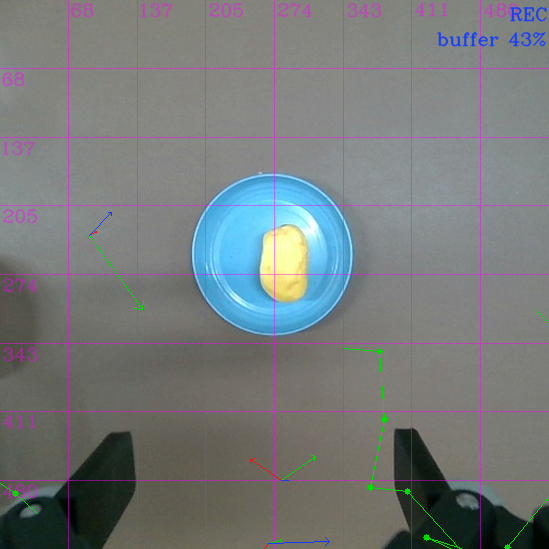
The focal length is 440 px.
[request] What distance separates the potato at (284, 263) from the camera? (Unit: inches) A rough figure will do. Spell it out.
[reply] twenty inches
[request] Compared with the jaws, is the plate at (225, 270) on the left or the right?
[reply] left
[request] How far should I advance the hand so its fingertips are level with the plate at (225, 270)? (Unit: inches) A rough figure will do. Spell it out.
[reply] sixteen inches
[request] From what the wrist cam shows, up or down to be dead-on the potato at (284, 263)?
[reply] up
